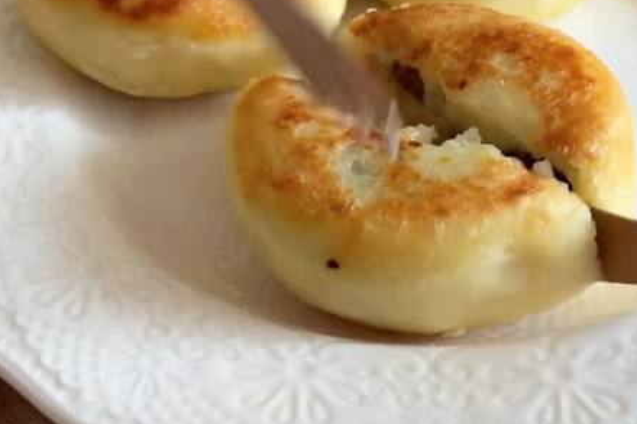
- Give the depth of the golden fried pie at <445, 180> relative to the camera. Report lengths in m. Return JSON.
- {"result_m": 0.383}
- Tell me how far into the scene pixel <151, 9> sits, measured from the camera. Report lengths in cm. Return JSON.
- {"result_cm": 42.1}
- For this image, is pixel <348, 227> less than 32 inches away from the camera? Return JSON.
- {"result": true}
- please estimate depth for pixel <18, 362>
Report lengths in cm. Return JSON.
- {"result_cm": 36.3}
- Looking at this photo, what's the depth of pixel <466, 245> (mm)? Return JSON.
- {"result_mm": 373}
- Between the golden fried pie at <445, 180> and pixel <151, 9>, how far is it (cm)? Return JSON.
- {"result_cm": 8.5}
